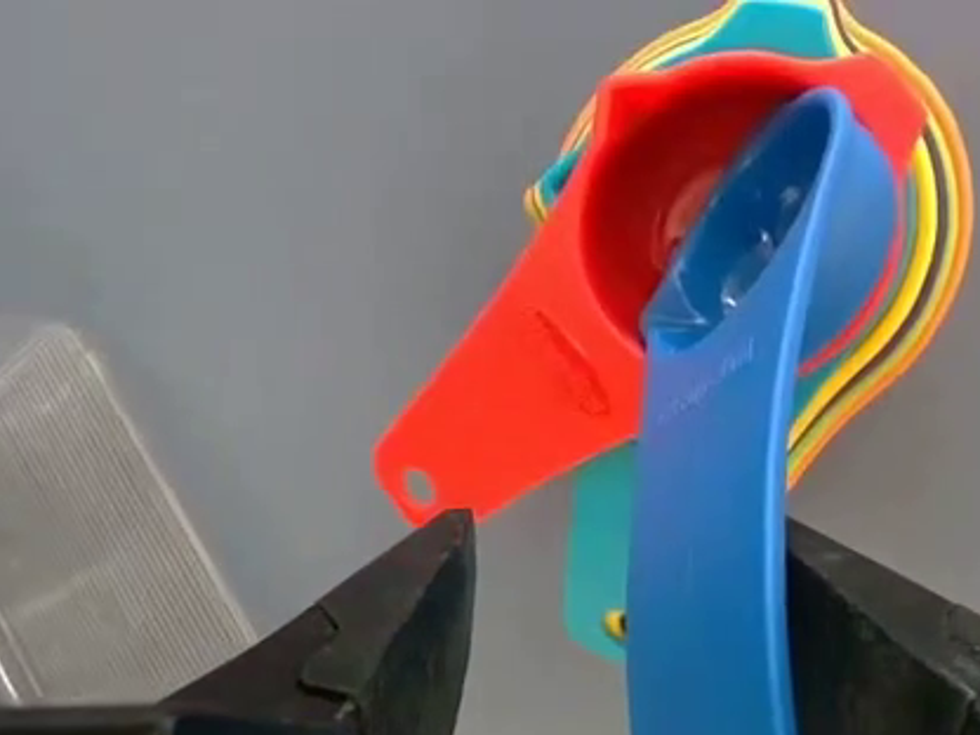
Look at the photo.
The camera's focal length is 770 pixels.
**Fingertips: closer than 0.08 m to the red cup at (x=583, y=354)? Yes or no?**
Yes.

